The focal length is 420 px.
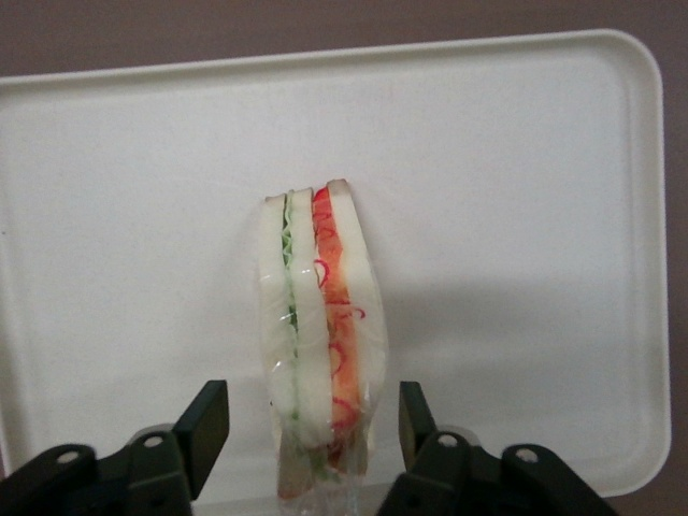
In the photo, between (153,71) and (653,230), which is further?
(653,230)

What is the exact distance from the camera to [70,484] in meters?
0.10

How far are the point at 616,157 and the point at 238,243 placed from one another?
0.729 ft

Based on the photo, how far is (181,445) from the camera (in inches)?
4.59

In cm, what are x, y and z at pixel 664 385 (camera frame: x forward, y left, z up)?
(24.9, -19.1, -7.3)

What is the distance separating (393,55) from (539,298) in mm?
161

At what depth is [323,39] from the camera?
0.23 metres

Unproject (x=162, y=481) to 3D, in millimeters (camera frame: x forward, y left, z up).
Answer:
(90, 40, -47)

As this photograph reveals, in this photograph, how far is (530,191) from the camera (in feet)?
0.78

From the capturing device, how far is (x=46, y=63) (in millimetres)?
222

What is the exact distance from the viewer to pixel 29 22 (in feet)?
0.72

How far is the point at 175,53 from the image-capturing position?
0.737 ft

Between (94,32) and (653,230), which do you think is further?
(653,230)

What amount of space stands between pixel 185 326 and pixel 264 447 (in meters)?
0.08

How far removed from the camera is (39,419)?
23.5 centimetres

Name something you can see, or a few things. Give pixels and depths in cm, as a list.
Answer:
- cream tray (515,195): 23.8 cm
- sandwich (321,334): 16.1 cm

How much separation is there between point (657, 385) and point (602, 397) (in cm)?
3.4
